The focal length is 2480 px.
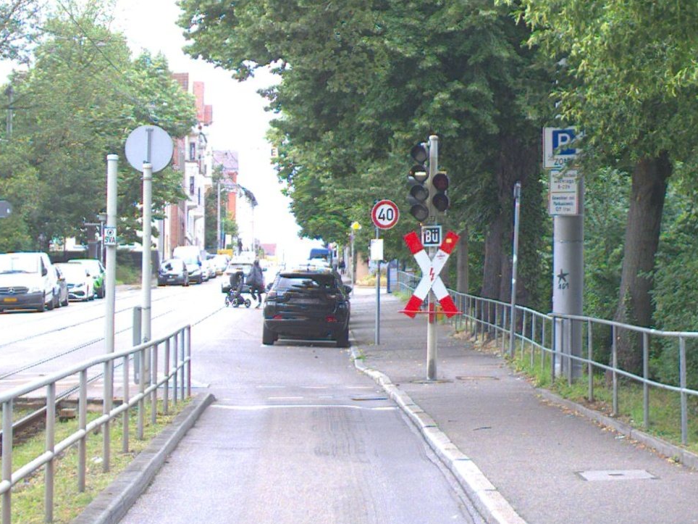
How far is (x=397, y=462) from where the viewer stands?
2104 centimetres

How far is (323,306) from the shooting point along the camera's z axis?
5127 cm

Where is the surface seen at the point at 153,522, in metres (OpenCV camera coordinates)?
(-1.22, 1.63, 15.54)

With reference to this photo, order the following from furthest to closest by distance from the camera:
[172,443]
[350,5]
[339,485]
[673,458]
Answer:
[350,5] → [172,443] → [673,458] → [339,485]

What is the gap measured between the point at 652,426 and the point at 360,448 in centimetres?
266

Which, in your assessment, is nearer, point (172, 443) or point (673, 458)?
point (673, 458)

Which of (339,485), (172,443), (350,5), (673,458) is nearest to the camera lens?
(339,485)

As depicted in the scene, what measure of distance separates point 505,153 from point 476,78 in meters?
3.81

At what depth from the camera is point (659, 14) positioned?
45.4 ft

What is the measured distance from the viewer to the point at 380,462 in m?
21.0

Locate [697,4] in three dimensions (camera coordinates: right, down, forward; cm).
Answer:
(195, -142, 1385)

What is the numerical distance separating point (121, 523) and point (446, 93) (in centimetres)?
2764

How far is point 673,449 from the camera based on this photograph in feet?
67.4

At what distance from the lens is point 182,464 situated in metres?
19.9

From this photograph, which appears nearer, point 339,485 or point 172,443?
point 339,485

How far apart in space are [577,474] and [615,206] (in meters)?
20.7

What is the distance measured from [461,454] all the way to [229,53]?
2758 cm

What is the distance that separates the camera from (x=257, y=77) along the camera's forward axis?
45393 millimetres

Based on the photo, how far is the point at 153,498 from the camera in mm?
16837

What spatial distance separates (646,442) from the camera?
2181 cm

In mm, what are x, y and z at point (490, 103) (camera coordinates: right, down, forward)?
(2363, -2628, 41531)

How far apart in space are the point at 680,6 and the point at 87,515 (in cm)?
465
